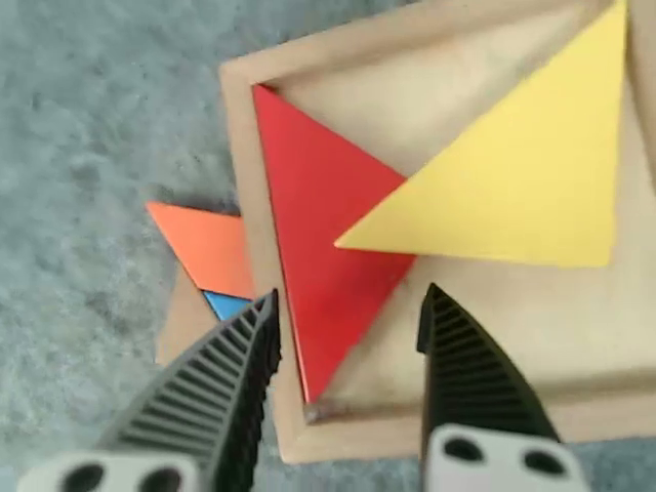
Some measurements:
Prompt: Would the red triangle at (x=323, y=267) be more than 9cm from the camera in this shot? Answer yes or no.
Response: Yes.

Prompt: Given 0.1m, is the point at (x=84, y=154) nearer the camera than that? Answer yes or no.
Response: No.

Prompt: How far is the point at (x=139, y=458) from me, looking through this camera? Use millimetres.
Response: 73mm.

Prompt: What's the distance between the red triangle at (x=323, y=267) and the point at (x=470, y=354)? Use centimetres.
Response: 5.9cm.

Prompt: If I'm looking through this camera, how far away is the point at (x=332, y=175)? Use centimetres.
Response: 14.4cm.

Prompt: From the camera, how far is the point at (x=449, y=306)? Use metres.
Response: 0.118m.

